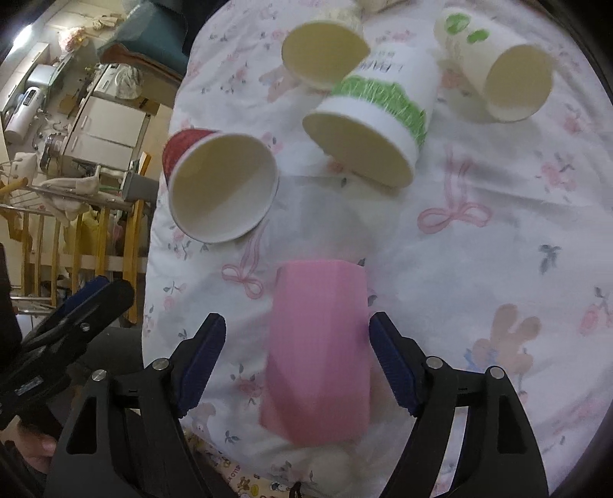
<question>Estimate depth: point (446, 93). Roughly is fine.</question>
<answer>5 inches</answer>
<question>Q: distance between the green-banded cup near (376, 138) and point (446, 93)? Roughly is fine.</question>
<answer>4 inches</answer>
<question>For this image, determine the depth of the pink faceted cup near (317, 352). Roughly is fine.</question>
<answer>4 inches</answer>
<question>Looking at this photo, what's the depth of the green-banded cup near (376, 138)? Roughly is fine.</question>
<answer>4 inches</answer>
<question>Which is closer to where the photo was taken from, point (423, 187) or point (292, 173)?</question>
<answer>point (423, 187)</answer>
<question>Please tell me the depth of point (246, 357) as seen from the camera. Roughly is fine.</question>
<answer>7 inches</answer>
